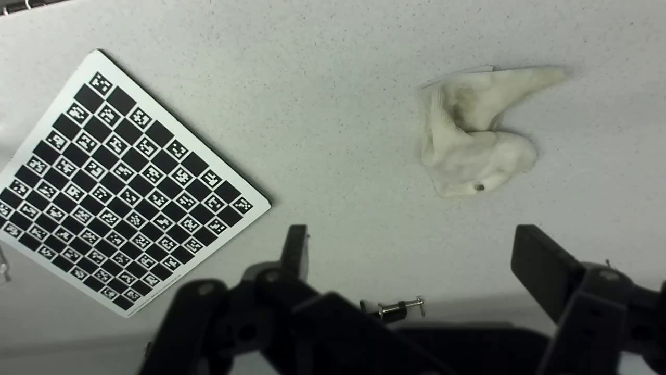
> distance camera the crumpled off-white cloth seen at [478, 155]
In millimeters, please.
about 534 millimeters
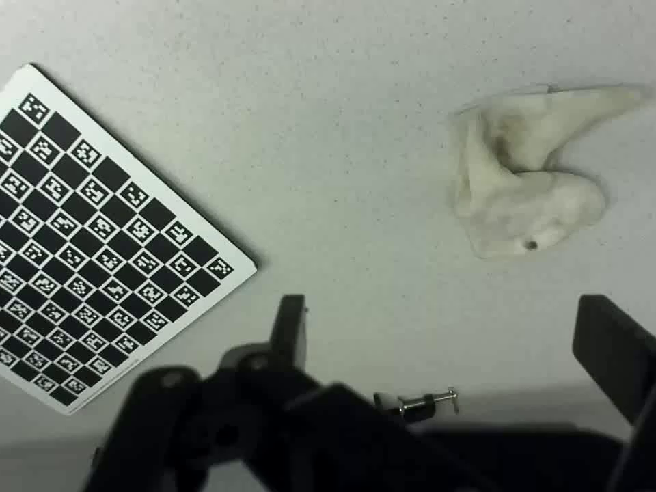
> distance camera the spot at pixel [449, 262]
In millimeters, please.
about 589 millimeters
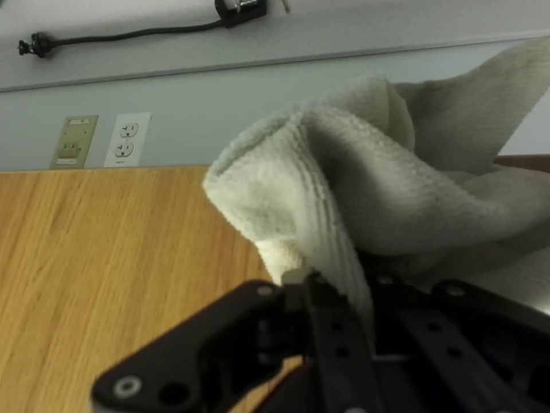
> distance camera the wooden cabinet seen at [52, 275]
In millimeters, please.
about 215 millimeters
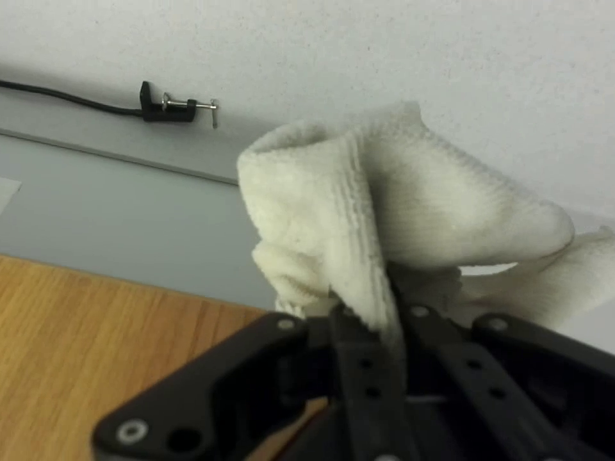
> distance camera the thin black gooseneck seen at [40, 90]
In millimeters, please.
about 716 millimeters
